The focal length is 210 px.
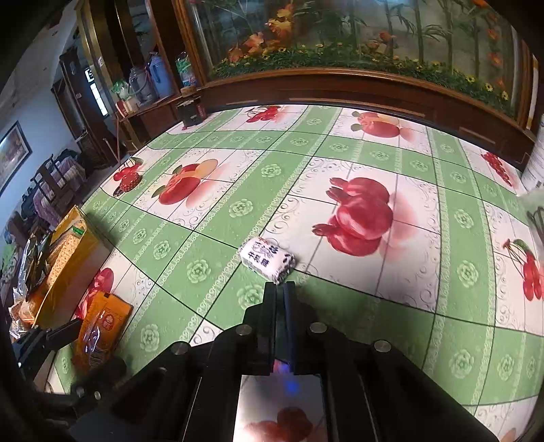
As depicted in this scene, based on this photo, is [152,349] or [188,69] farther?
[188,69]

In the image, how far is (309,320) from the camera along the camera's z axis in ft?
0.270

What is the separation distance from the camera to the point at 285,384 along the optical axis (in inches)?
3.69

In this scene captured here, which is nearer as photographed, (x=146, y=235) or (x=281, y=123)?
(x=146, y=235)

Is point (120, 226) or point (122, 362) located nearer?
point (122, 362)

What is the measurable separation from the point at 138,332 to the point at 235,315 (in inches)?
3.38

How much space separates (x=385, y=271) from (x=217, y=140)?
0.296m

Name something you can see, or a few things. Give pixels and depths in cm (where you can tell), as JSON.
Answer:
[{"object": "yellow box", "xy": [65, 258]}, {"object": "white candy", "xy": [267, 259], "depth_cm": 13.6}]

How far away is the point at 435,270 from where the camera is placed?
4.61 inches

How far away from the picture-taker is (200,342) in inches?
4.56

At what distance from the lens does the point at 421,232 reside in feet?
0.453

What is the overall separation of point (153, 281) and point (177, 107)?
39.4cm

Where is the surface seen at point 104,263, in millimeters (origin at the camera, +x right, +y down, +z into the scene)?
(-197, 33, 177)

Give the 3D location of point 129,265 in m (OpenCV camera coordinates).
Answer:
(-0.147, 0.031, 0.168)

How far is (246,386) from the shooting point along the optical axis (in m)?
0.095

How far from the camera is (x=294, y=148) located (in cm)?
23.6

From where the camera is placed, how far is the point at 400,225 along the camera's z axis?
14.6 cm

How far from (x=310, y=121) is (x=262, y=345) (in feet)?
0.994
